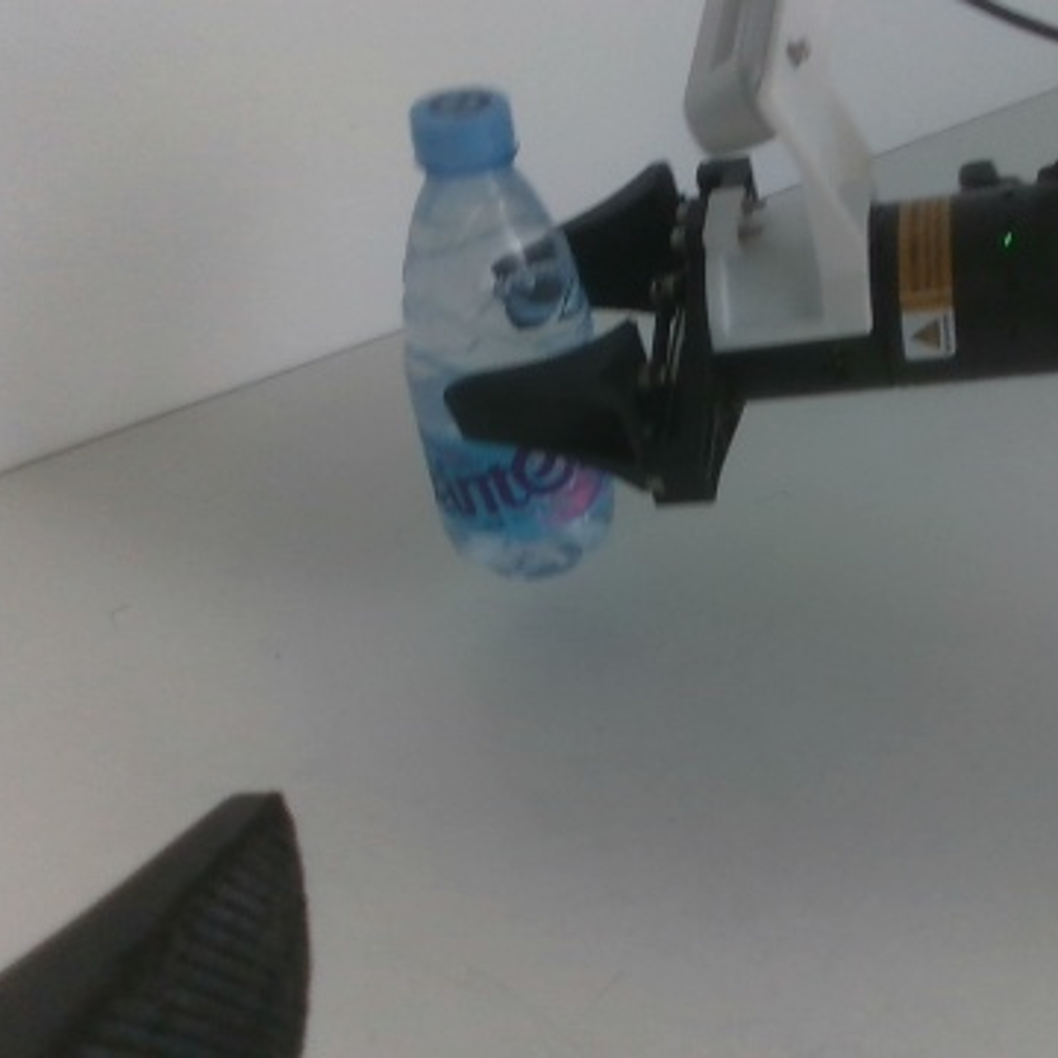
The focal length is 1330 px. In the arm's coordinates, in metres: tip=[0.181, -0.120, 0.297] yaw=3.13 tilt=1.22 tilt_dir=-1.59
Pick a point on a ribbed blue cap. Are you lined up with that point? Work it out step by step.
Ribbed blue cap: pixel (459, 119)
Where the gripper would land if lowered straight down: below the picture
Offset right in the picture ≈ -0.062 m
Offset up in the picture ≈ 0.293 m
Picture right, in the arm's axes = (cos(yaw), sin(yaw)) = (cos(3.13), sin(3.13)) = (-1.000, 0.012)
Picture up, in the arm's axes = (-sin(yaw), cos(yaw)) = (-0.012, -1.000)
Move = offset right × picture right + offset up × picture up = -0.062 × (-1.000, 0.012) + 0.293 × (-0.012, -1.000) = (0.058, -0.294) m
New position = tip + move = (0.181, -0.120) + (0.058, -0.294) = (0.239, -0.414) m
Length of the move = √(0.058² + (-0.294)²) = 0.300 m
Lined up (within 0.02 m)? 0.300 ≥ 0.02, so no
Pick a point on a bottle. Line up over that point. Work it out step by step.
Bottle: pixel (492, 283)
Where the gripper would land if lowered straight down: below the picture
Offset right in the picture ≈ -0.056 m
Offset up in the picture ≈ 0.273 m
Picture right, in the arm's axes = (cos(yaw), sin(yaw)) = (cos(3.13), sin(3.13)) = (-1.000, 0.012)
Picture up, in the arm's axes = (-sin(yaw), cos(yaw)) = (-0.012, -1.000)
Move = offset right × picture right + offset up × picture up = -0.056 × (-1.000, 0.012) + 0.273 × (-0.012, -1.000) = (0.053, -0.274) m
New position = tip + move = (0.181, -0.120) + (0.053, -0.274) = (0.234, -0.394) m
Length of the move = √(0.053² + (-0.274)²) = 0.279 m
Lined up to begin with (within 0.02 m)? 0.279 ≥ 0.02, so no
